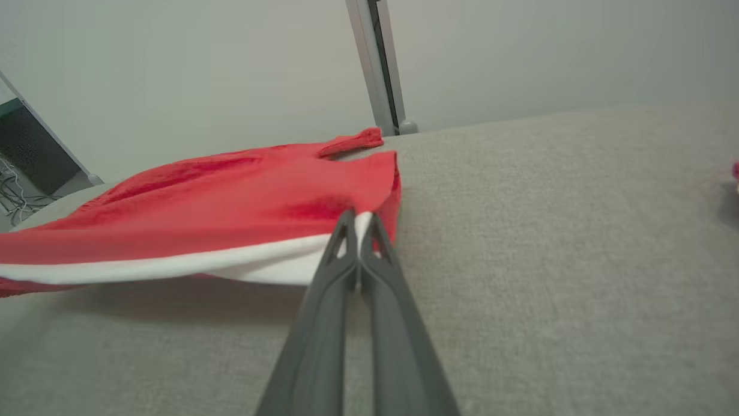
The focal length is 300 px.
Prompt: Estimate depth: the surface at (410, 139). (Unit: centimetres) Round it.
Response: 32 cm

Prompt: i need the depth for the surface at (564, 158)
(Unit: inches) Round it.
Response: 9 in

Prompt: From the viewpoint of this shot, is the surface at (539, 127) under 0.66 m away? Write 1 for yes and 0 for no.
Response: 1

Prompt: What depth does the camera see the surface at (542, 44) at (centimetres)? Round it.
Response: 49 cm

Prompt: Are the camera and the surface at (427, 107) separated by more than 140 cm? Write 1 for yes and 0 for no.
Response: 0

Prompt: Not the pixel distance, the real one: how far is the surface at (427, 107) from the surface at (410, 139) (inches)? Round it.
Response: 12 in

